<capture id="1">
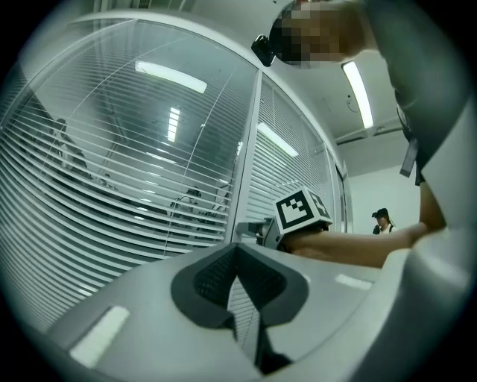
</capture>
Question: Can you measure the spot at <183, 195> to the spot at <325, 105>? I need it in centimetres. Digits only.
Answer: 332.0

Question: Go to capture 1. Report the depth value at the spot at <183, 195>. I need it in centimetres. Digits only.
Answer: 27.5

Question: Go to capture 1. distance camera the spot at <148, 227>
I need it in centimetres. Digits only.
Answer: 21.6

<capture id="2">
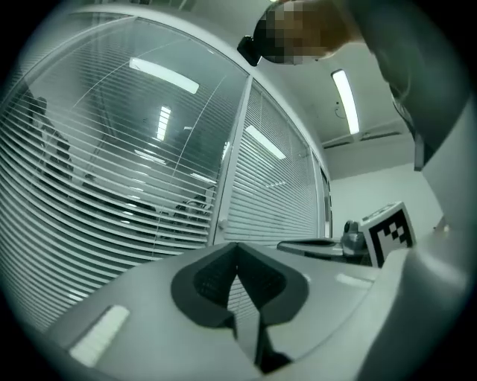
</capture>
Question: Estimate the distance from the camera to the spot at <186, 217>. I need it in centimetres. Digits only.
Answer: 33.0

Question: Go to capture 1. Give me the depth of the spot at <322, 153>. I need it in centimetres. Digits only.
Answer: 118.4

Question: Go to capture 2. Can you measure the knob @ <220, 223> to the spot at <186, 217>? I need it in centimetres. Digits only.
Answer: 11.0

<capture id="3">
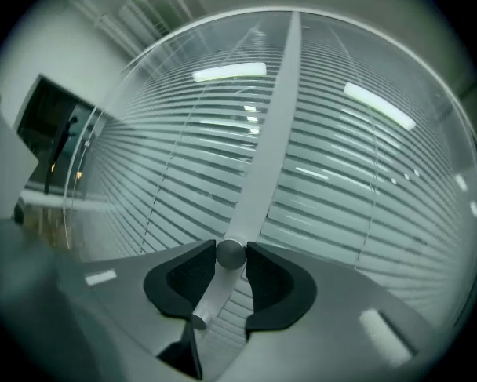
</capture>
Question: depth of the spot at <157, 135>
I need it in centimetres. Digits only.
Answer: 22.2

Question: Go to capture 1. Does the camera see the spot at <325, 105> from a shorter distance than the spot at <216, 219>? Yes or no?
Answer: No

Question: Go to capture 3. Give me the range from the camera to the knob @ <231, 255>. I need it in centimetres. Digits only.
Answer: 11.4

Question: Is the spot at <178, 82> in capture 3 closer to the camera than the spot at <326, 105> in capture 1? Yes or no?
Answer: Yes

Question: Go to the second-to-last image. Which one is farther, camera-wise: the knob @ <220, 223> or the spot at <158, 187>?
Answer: knob @ <220, 223>

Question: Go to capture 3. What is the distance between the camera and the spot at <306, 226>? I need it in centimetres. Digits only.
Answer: 13.3

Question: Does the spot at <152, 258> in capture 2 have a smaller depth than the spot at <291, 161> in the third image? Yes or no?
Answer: No

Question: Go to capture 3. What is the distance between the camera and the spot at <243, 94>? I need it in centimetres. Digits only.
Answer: 18.2

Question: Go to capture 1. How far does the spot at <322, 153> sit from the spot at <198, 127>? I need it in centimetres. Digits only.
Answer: 148.8

